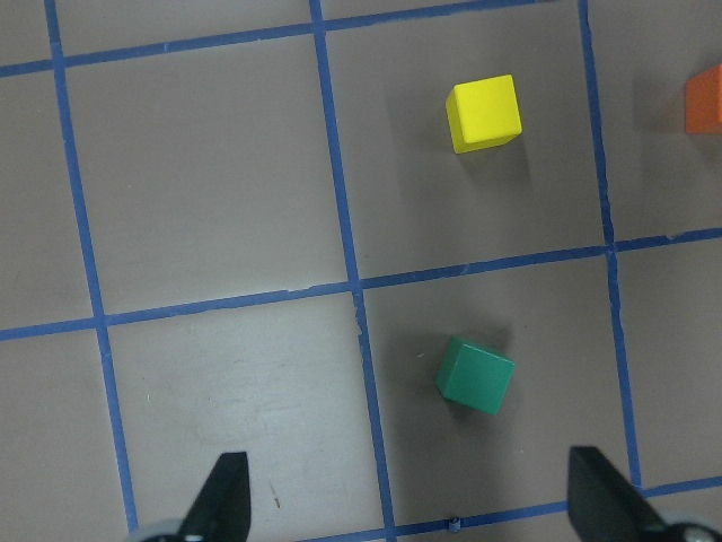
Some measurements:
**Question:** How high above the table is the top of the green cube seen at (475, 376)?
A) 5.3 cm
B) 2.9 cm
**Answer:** A

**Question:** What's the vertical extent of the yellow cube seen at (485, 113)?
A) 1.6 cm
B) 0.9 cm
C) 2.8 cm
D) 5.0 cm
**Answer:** D

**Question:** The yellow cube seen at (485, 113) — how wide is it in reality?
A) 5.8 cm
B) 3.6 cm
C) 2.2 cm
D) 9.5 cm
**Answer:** A

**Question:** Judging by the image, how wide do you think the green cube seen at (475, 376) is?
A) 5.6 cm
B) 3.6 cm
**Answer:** A

